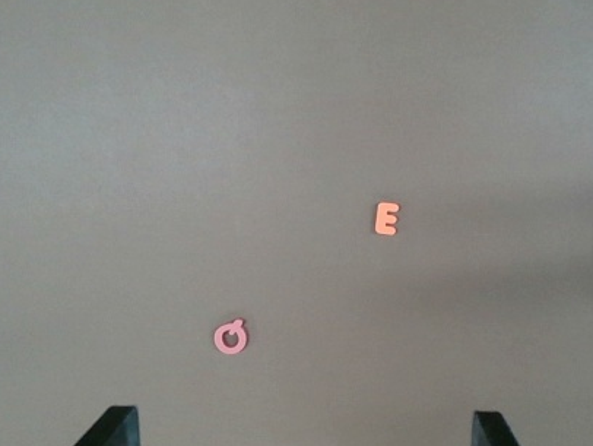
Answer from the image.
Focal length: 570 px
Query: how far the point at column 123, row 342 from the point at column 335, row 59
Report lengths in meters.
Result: Somewhere around 0.362 meters.
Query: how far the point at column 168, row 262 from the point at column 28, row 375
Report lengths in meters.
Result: Somewhere around 0.193 meters.
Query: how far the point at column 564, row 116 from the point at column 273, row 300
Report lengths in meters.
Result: Somewhere around 0.349 meters.
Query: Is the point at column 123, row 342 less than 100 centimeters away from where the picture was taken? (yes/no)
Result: yes
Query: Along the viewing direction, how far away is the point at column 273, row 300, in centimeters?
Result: 58.8 centimeters, roughly.
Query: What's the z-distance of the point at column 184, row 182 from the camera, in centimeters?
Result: The depth is 58.0 centimeters.
